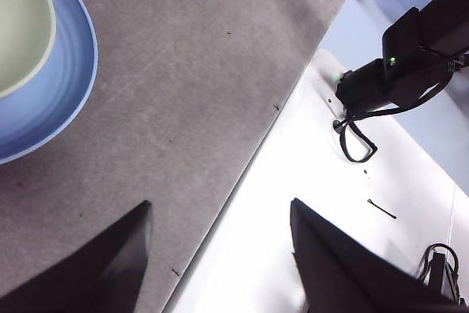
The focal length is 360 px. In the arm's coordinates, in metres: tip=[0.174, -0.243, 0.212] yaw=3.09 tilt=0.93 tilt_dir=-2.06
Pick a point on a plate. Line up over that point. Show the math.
Plate: pixel (5, 129)
Going straight down, the gripper lands at: (101, 260)
Error right in the picture ≈ -0.082 m
Error up in the picture ≈ 0.075 m
Picture right, in the arm's axes = (cos(yaw), sin(yaw)) = (cos(3.09), sin(3.09)) = (-0.999, 0.052)
Picture up, in the arm's axes = (-sin(yaw), cos(yaw)) = (-0.052, -0.999)
Move = error right * picture right + error up * picture up = -0.082 * (-0.999, 0.052) + 0.075 * (-0.052, -0.999) = (0.078, -0.079) m
Goal = tip + move = (0.174, -0.243) + (0.078, -0.079) = (0.252, -0.322) m
Distance to move = sqrt(0.078^2 + (-0.079)^2) = 0.111 m
Lined up before moving (within 0.02 m)? 0.111 >= 0.02, so no
